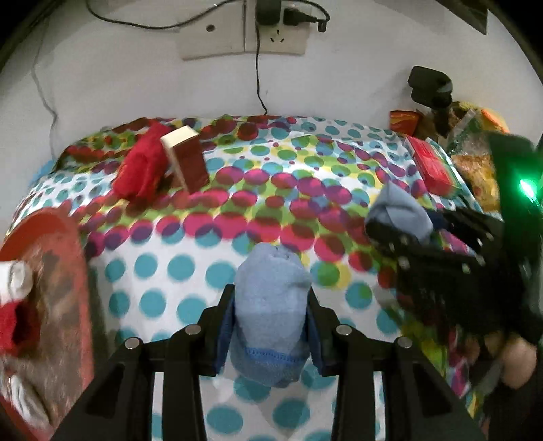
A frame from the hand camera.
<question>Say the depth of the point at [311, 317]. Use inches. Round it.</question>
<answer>Roughly 3 inches.</answer>
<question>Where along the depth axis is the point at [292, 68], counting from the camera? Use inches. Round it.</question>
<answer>Roughly 9 inches.</answer>
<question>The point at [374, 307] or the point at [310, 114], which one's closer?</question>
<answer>The point at [374, 307].</answer>
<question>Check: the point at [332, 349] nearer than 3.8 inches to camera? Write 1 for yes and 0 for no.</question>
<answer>1</answer>
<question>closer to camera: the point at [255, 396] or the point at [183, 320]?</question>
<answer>The point at [255, 396].</answer>
